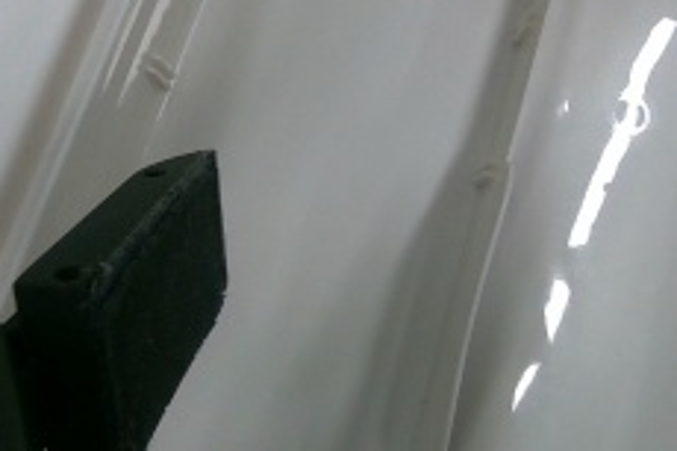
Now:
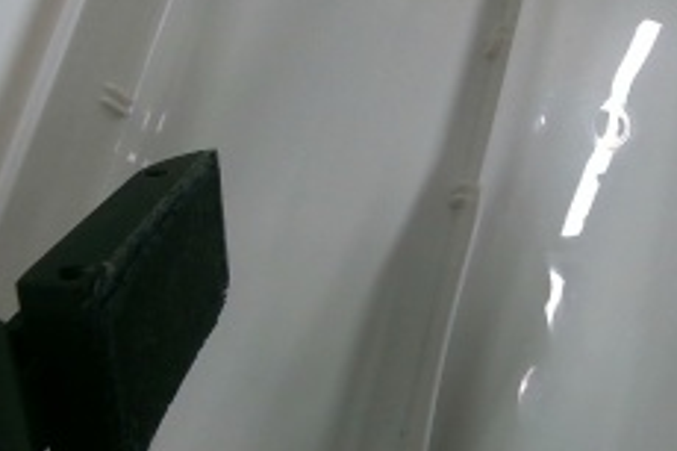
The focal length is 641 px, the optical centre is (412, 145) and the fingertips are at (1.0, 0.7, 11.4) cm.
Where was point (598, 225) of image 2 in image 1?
[615, 211]
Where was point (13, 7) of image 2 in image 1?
out of view
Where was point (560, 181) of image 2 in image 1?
[580, 166]
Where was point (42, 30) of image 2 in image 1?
[96, 3]
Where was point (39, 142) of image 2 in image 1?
[91, 109]
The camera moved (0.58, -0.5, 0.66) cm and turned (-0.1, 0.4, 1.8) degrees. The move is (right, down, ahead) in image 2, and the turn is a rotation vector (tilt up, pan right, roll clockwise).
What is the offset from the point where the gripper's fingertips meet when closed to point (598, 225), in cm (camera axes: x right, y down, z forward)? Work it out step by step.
Same point in image 1: (615, 211)
Lens distortion: small
Without the rotation = (615, 211) rotated by (0.1, -0.4, -1.8) degrees = (612, 203)
Disparity in y = 203 - 225 = -22 px
Pixels from centre = 203 - 145 = 58 px
Depth = (focal length * move down - pixels from centre * move ahead) / disparity = (641 * (-0.5) - 58 * 0.66) / (-22) = (-320.5 - 38.28) / (-22) = -358.78 / (-22) = 16.3 cm
Right of the camera = (x - centre x) * depth / focal length = (598 - 412) * 16.3 / 641 = 4.7 cm
Down from the camera = (y - centre y) * depth / focal length = (225 - 145) * 16.3 / 641 = 2.0 cm
From the fingertips = (right, down, depth) - fingertips = (4.7, 2.0, 16.3) - (1.0, 0.7, 11.4) = (3.7, 1.3, 4.9) cm
Would closing now pinch that exact spot? no
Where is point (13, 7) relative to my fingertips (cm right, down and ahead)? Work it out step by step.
Same point in image 1: out of view, so can't triangulate
Depth ~ 12.3 cm
Right of the camera = (x - centre x) * depth / focal length = (13 - 412) * 12.3 / 641 = -7.7 cm
Down from the camera = (y - centre y) * depth / focal length = (7 - 145) * 12.3 / 641 = -2.6 cm
From the fingertips = (right, down, depth) - fingertips = (-7.7, -2.6, 12.3) - (1.0, 0.7, 11.4) = (-8.7, -3.3, 0.9) cm
Would closing now pinch that exact spot? no
